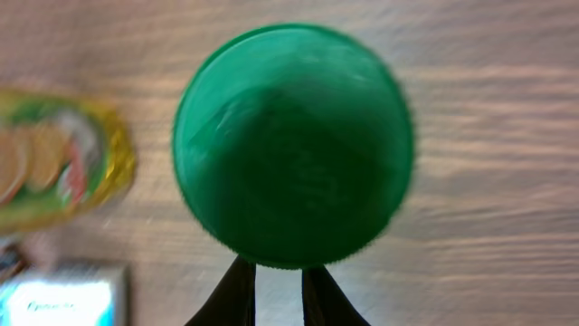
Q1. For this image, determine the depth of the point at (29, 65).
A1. Approximately 0.172 m

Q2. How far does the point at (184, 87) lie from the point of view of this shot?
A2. Approximately 0.163 m

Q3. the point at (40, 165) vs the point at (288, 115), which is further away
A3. The point at (40, 165)

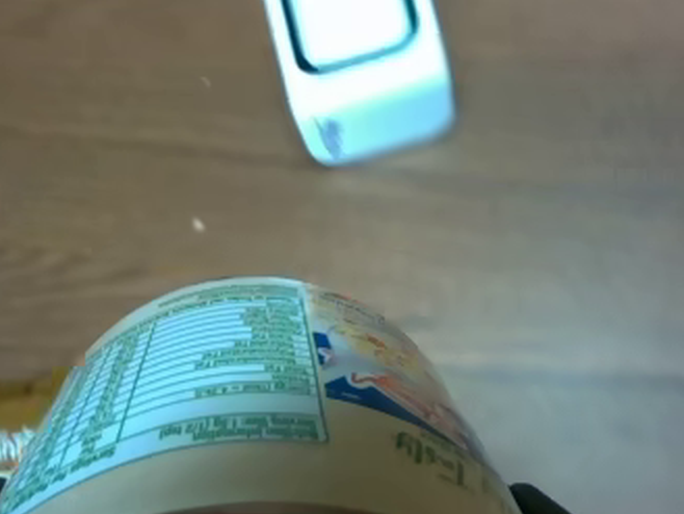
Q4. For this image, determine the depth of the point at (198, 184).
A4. Approximately 0.450 m

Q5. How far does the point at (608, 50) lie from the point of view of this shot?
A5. Approximately 0.425 m

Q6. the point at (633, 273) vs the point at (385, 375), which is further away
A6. The point at (633, 273)

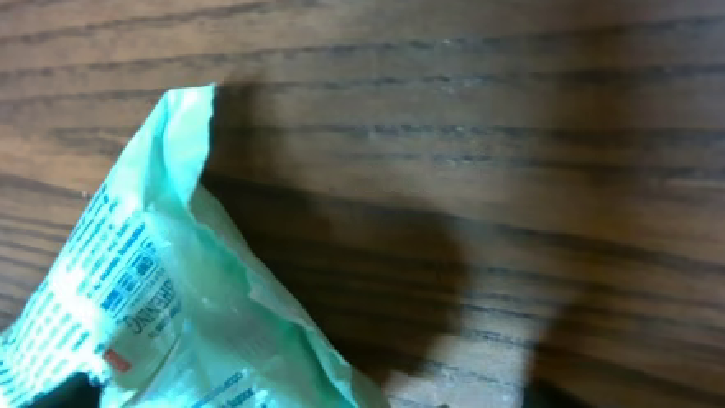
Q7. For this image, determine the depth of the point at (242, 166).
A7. Approximately 0.106 m

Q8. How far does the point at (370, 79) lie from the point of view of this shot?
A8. Approximately 0.093 m

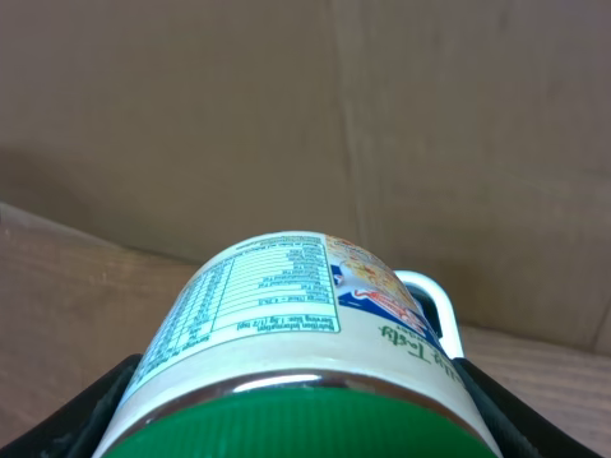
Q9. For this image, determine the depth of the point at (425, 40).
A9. Approximately 0.179 m

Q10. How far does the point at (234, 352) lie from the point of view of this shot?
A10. Approximately 0.062 m

